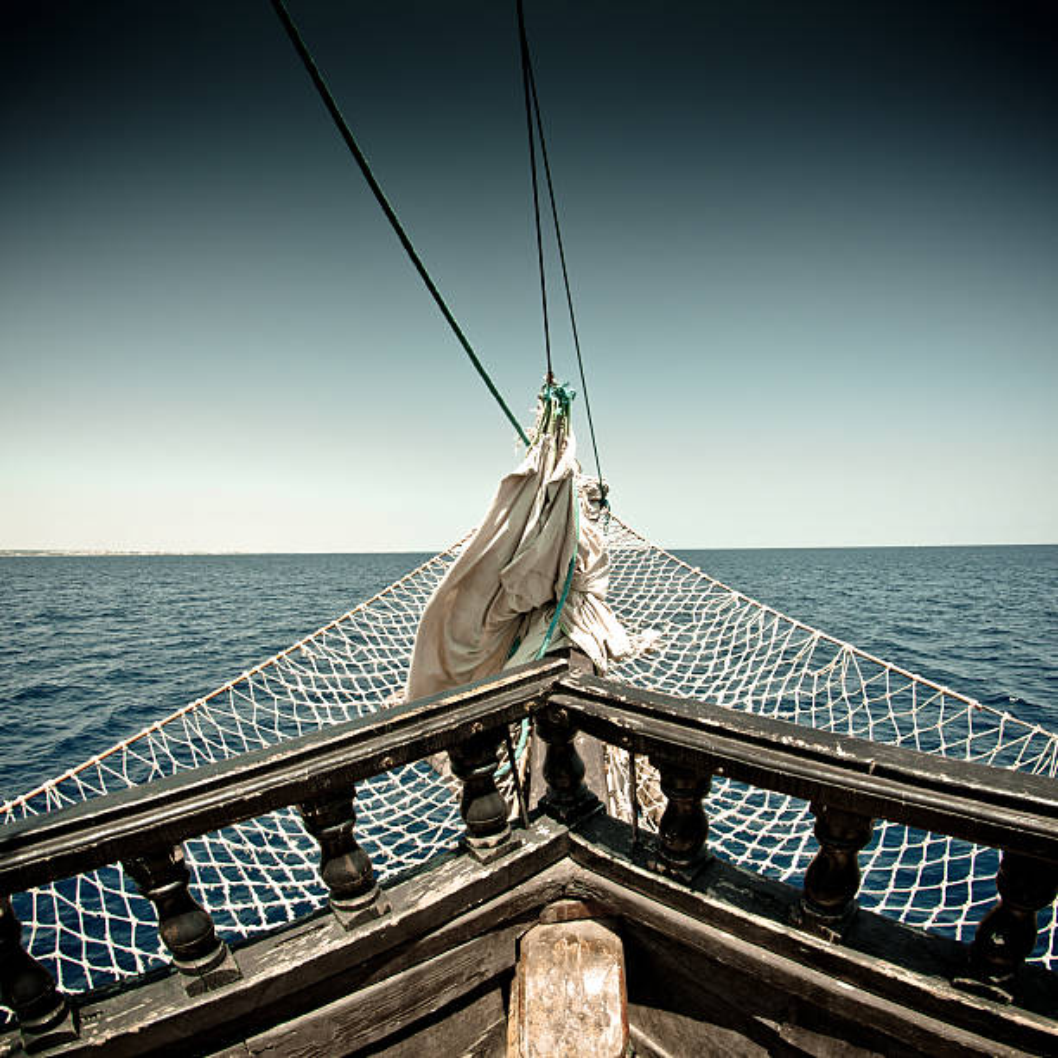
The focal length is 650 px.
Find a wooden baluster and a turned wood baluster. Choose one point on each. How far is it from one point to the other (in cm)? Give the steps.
Wooden baluster: pixel (182, 920), depth ~ 159.4 cm
Turned wood baluster: pixel (343, 860), depth ~ 176.8 cm
Offset across the image ~ 34.7 cm
Depth offset = 176.8 - 159.4 = 17.4 cm
Total distance = sqrt(offset across the image**2 + depth offset**2) = sqrt(34.7**2 + 17.4**2) = 38.8 cm
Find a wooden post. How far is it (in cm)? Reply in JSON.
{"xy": [1010, 925], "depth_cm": 142.0}
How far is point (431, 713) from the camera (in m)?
1.855
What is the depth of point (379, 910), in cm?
176.7
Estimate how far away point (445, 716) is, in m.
1.863
